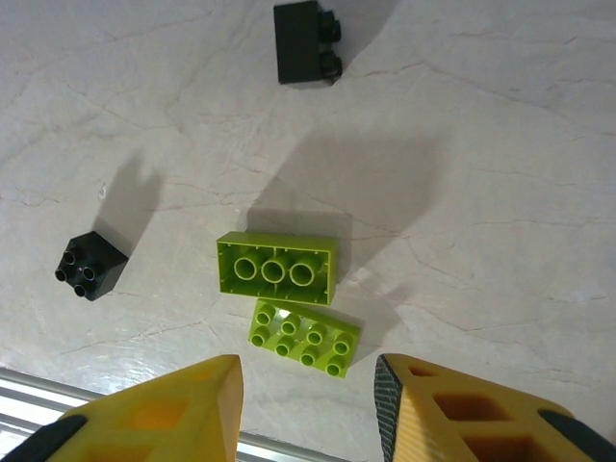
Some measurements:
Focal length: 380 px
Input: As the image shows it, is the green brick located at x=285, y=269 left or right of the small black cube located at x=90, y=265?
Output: right
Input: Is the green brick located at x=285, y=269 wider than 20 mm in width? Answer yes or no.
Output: Yes.
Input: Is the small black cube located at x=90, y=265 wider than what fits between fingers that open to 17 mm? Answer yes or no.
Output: Yes.
